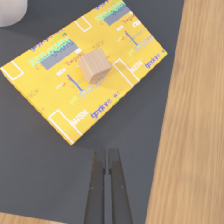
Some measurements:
please estimate depth for the block near (x=94, y=65)
Tell me briefly. Answer: Estimated at 165 millimetres.
please estimate depth for the box near (x=65, y=79)
Tell me briefly. Answer: Estimated at 176 millimetres.
please estimate depth for the spot at (x=168, y=76)
Tell me briefly. Answer: Estimated at 240 millimetres.
please estimate depth for the spot at (x=170, y=143)
Tell me briefly. Answer: Estimated at 223 millimetres.
please estimate depth for the spot at (x=166, y=151)
Tell me briefly. Answer: Estimated at 219 millimetres.
please estimate depth for the spot at (x=177, y=124)
Tell me briefly. Answer: Estimated at 231 millimetres.
